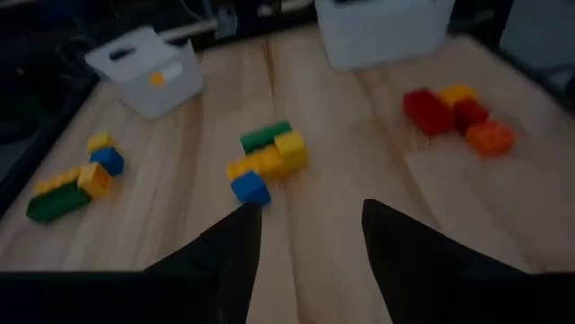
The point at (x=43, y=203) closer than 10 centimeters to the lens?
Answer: No
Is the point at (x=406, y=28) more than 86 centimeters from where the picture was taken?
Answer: No
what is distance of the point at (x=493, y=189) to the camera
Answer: About 27.6 centimeters
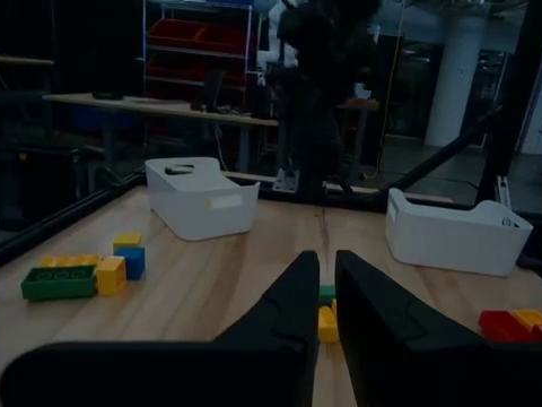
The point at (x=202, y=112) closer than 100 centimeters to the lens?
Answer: No
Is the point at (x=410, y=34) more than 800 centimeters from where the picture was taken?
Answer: No
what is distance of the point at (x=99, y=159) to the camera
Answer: About 346.8 centimeters
